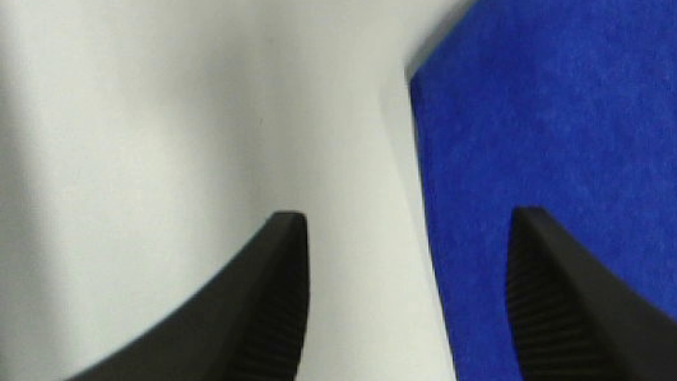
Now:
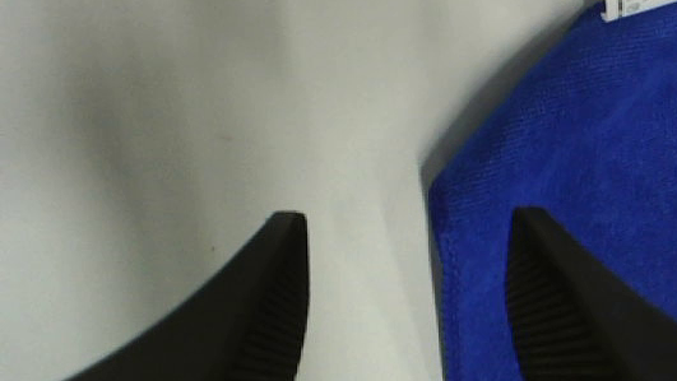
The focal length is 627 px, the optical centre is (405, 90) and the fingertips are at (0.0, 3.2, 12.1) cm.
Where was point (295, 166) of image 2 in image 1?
[318, 60]
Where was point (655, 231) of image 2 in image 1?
[587, 129]
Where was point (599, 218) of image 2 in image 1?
[541, 116]
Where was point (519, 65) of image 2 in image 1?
out of view
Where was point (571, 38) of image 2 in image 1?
out of view
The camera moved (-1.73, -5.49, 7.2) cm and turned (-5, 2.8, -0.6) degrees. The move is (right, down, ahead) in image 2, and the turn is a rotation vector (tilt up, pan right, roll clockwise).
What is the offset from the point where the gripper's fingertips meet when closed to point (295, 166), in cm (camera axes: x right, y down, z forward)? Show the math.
In image 1: (318, 60)
Lens distortion: small
Corrected for the turn = (318, 60) rotated by (5, -2.8, 0.6) degrees = (286, 3)
Parallax in y = 3 - 166 = -163 px
Pixels from centre = 3 - 90 = -87 px
Depth = (focal length * move down - pixels from centre * move ahead) / parallax = (627 * (-5.49) - (-87) * 7.2) / (-163) = (-3442.23 - (-626.4)) / (-163) = -2815.83 / (-163) = 17.3 cm
Right of the camera = (x - centre x) * depth / focal length = (295 - 405) * 17.3 / 627 = -3.0 cm
Down from the camera = (y - centre y) * depth / focal length = (166 - 90) * 17.3 / 627 = 2.1 cm
From the fingertips = (right, down, depth) - fingertips = (-3.0, 2.1, 17.3) - (0.0, 3.2, 12.1) = (-3.0, -1.1, 5.2) cm
Between the fingers? no
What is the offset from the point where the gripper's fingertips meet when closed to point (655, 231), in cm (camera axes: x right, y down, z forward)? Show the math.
In image 1: (587, 129)
Lens distortion: small
Corrected for the turn = (587, 129) rotated by (5, -2.8, 0.6) degrees = (554, 76)
Parallax in y = 76 - 231 = -155 px
Pixels from centre = 76 - 90 = -14 px
Depth = (focal length * move down - pixels from centre * move ahead) / parallax = (627 * (-5.49) - (-14) * 7.2) / (-155) = (-3442.23 - (-100.8)) / (-155) = -3341.43 / (-155) = 21.6 cm
Right of the camera = (x - centre x) * depth / focal length = (655 - 405) * 21.6 / 627 = 8.6 cm
Down from the camera = (y - centre y) * depth / focal length = (231 - 90) * 21.6 / 627 = 4.9 cm
From the fingertips = (right, down, depth) - fingertips = (8.6, 4.9, 21.6) - (0.0, 3.2, 12.1) = (8.6, 1.7, 9.5) cm
Between the fingers? no
